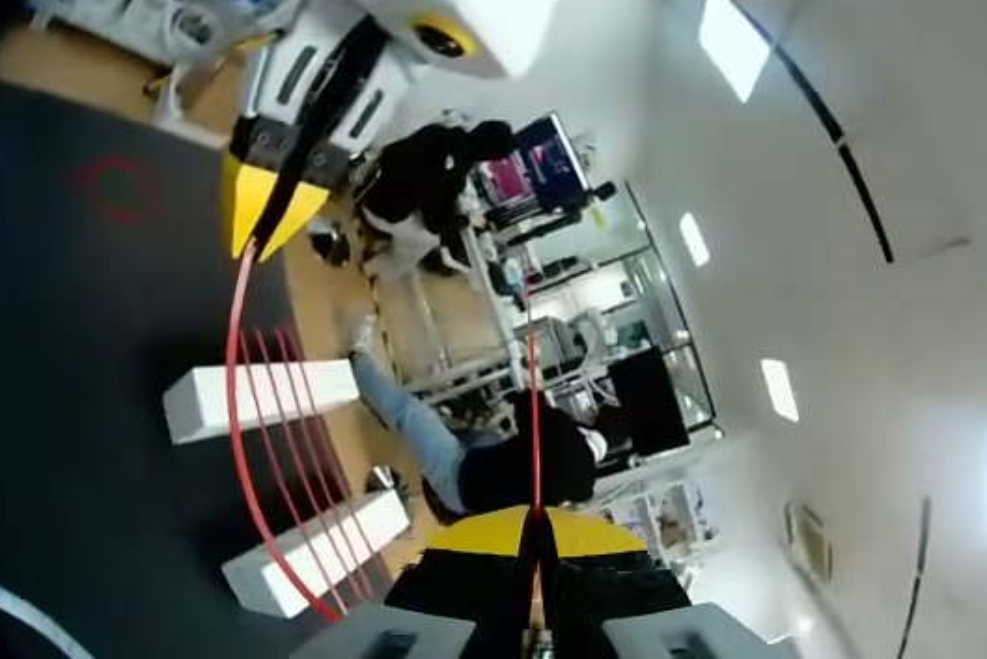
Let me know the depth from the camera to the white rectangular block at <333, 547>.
37.9 cm.

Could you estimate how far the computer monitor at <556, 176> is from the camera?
237.6 cm.

